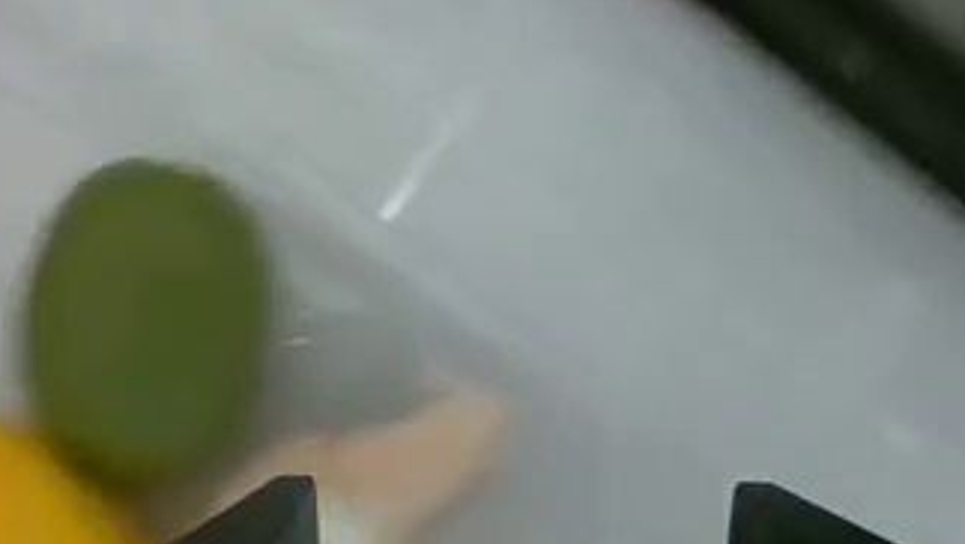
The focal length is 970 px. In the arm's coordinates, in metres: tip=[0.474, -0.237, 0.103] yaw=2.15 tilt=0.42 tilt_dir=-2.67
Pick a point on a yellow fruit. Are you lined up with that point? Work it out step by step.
Yellow fruit: pixel (1, 539)
Spot straight below the gripper: (472, 460)
Gap right in the picture ~ -0.081 m
Gap up in the picture ~ -0.011 m
Picture right, in the arm's axes = (cos(yaw), sin(yaw)) = (cos(2.15), sin(2.15)) = (-0.547, 0.837)
Picture up, in the arm's axes = (-sin(yaw), cos(yaw)) = (-0.837, -0.547)
Move = gap right * picture right + gap up * picture up = -0.081 * (-0.547, 0.837) + (-0.011) * (-0.837, -0.547) = (0.054, -0.062) m
New position = tip + move = (0.474, -0.237) + (0.054, -0.062) = (0.528, -0.299) m
Distance to move = sqrt(0.054**2 + (-0.062)**2) = 0.082 m
Lined up (within 0.02 m)? 0.082 >= 0.02, so no
